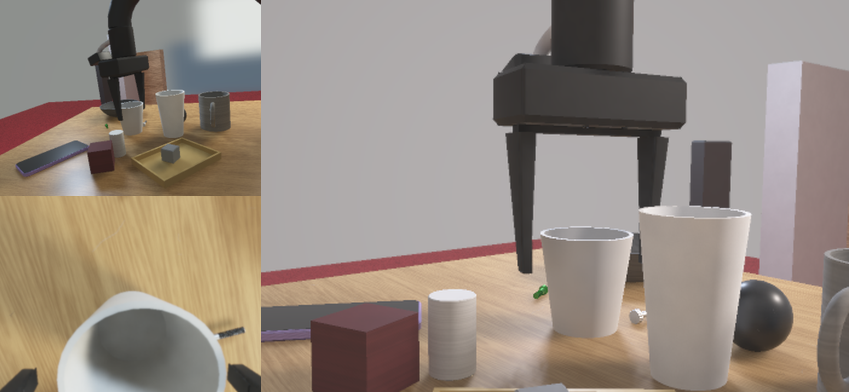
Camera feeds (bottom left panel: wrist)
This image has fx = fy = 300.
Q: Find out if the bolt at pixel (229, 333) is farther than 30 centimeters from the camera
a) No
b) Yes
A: a
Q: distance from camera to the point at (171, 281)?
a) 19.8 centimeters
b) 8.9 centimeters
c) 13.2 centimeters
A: a
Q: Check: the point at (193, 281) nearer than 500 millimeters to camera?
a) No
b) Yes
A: b
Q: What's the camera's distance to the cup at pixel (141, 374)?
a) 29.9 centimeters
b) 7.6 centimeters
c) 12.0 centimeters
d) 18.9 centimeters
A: d
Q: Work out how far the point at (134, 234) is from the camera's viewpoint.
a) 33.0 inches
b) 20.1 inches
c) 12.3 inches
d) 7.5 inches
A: d
